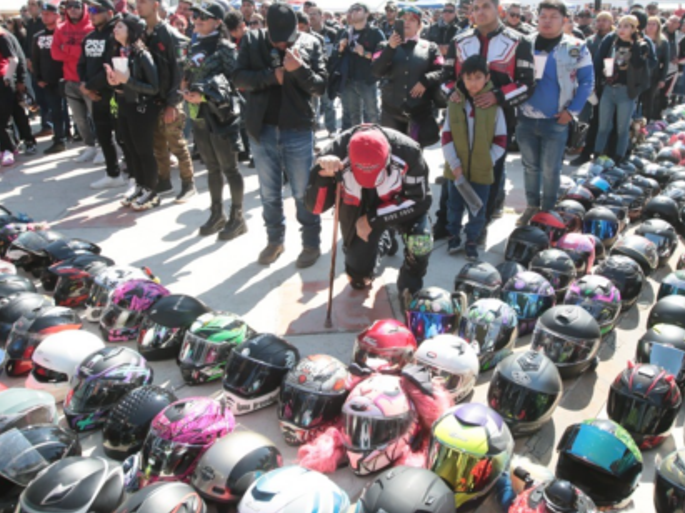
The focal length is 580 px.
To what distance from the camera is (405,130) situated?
7.79m

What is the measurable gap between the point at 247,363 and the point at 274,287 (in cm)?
196

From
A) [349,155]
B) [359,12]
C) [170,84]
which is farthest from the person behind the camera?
[359,12]

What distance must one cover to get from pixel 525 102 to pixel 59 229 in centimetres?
580

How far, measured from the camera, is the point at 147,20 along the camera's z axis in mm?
6916

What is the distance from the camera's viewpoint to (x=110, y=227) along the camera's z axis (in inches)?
292

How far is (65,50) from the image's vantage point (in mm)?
8825

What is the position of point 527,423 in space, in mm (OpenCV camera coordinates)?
(1144, 1013, 3611)

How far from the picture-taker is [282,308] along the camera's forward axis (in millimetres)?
5418

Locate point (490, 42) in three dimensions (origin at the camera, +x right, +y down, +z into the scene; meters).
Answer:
(1.53, -2.21, 5.68)

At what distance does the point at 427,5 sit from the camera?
29.7 metres

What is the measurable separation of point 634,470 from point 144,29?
658 centimetres

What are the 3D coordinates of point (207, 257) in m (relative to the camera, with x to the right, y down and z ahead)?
(-1.46, -0.02, 6.53)

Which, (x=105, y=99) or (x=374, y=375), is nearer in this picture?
(x=374, y=375)

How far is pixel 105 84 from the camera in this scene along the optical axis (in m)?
7.49

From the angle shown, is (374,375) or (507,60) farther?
(507,60)

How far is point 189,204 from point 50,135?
5.89 metres

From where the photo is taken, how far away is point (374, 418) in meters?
3.33

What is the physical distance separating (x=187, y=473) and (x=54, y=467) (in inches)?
26.0

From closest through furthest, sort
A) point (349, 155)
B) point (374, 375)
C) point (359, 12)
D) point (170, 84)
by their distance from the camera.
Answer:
1. point (374, 375)
2. point (349, 155)
3. point (170, 84)
4. point (359, 12)

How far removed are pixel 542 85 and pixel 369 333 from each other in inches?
138

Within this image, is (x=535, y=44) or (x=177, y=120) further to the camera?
(x=177, y=120)

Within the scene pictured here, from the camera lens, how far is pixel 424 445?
11.7ft
